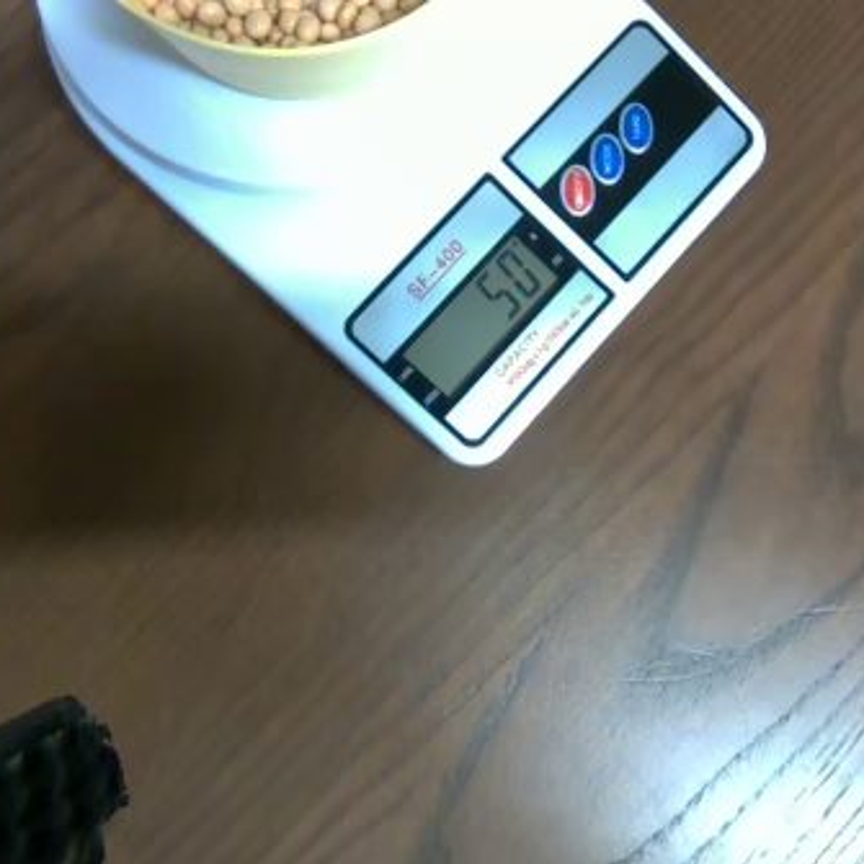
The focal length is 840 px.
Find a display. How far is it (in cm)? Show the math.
Pixel: (501, 295)
Opposite edges: (426, 378), (538, 257)
Apparent size = √((538 − 426)² + (378 − 257)²) = 165 px
True size ≈ 5.2 cm
Distance = focal length × true size / apparent size = 840 × 5.2 / 165 = 26.5 cm
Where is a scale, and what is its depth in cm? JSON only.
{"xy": [462, 207], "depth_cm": 26.0}
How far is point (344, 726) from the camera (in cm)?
26.4
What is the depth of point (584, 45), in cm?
26.7
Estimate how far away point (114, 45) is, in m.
0.239
